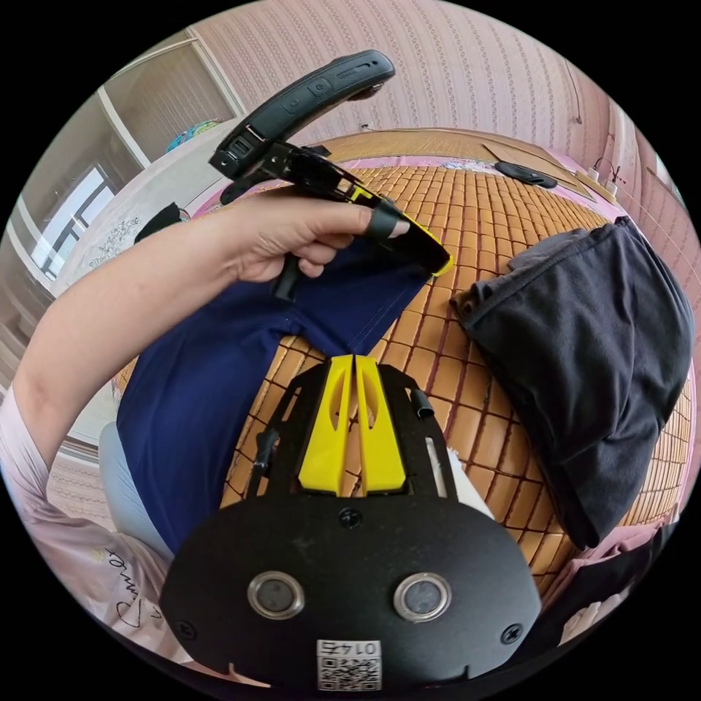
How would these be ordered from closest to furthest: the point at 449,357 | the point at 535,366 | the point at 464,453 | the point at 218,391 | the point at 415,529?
the point at 415,529 → the point at 535,366 → the point at 464,453 → the point at 449,357 → the point at 218,391

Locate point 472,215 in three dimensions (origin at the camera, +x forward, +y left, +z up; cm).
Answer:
(27.0, -21.0, 24.7)

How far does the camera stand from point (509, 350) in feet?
0.429

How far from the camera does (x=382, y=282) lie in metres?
0.245

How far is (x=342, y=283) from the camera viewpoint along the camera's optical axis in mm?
257

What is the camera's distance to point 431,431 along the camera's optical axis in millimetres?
73

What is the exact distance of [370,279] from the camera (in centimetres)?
25.1

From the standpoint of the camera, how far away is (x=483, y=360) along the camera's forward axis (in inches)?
6.93

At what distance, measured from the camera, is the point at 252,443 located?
0.652 feet

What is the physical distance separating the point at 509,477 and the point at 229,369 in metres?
0.336

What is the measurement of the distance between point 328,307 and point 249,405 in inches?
5.96

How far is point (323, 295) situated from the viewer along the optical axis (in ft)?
0.843

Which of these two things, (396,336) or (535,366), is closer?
(535,366)

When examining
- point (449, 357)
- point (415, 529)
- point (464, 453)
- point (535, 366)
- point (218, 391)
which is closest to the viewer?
point (415, 529)

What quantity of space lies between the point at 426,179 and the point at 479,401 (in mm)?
505

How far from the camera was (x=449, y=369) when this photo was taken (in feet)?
0.603

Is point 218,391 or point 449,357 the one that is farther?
point 218,391

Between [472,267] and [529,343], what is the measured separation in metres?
0.157

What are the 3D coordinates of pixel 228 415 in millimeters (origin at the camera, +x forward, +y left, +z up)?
(220, 152, -72)

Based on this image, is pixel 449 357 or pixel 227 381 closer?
pixel 449 357

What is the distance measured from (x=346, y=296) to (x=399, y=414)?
19.7 centimetres

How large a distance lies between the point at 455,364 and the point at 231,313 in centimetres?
32.9

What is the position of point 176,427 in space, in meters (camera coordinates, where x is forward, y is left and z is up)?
(0.241, 0.275, -0.110)
